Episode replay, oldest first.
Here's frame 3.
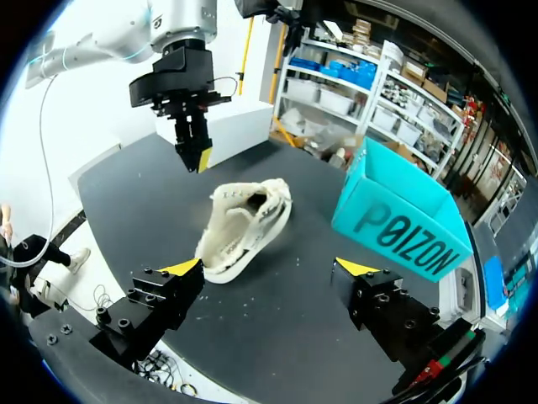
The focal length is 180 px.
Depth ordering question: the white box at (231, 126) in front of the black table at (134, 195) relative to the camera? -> No.
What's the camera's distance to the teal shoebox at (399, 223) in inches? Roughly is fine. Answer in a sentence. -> The distance from the camera to the teal shoebox at (399, 223) is 12 inches.
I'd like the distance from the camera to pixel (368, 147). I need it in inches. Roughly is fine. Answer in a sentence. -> The z-distance from the camera to pixel (368, 147) is 19 inches.
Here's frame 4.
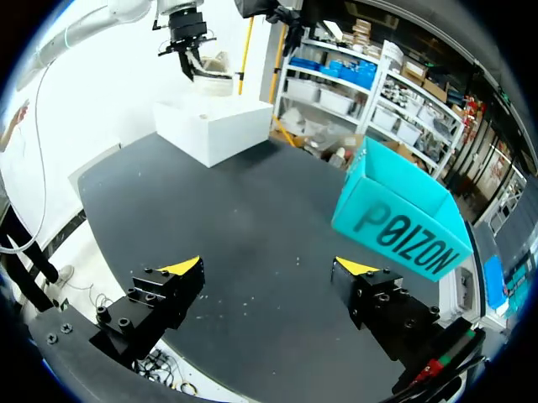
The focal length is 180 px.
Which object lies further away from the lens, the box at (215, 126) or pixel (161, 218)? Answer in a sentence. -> Out of the box at (215, 126) and pixel (161, 218), the one further from the camera is the box at (215, 126).
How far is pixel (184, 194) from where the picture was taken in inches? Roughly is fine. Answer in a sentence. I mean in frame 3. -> The estimated depth of pixel (184, 194) from the camera is 16 inches.
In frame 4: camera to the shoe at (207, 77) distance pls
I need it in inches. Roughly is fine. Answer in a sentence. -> Looking through the camera, the shoe at (207, 77) is about 11 inches away.
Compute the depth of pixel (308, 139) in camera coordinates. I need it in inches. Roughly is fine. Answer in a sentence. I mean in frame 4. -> The camera's distance to pixel (308, 139) comes out to 71 inches.
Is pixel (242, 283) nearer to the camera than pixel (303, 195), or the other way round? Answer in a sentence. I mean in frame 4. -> Between pixel (242, 283) and pixel (303, 195), the nearer to the camera turns out to be pixel (242, 283).
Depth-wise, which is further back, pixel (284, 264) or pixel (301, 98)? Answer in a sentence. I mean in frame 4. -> As for pixel (284, 264) and pixel (301, 98), the farther away is pixel (301, 98).
